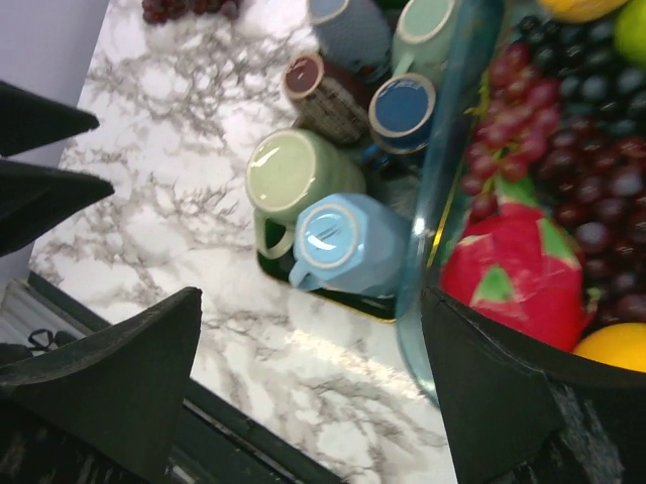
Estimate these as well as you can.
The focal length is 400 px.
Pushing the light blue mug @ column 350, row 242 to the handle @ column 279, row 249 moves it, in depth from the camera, farther
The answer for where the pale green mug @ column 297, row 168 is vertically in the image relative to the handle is up.
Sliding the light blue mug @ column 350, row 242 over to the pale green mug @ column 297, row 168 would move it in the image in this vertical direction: up.
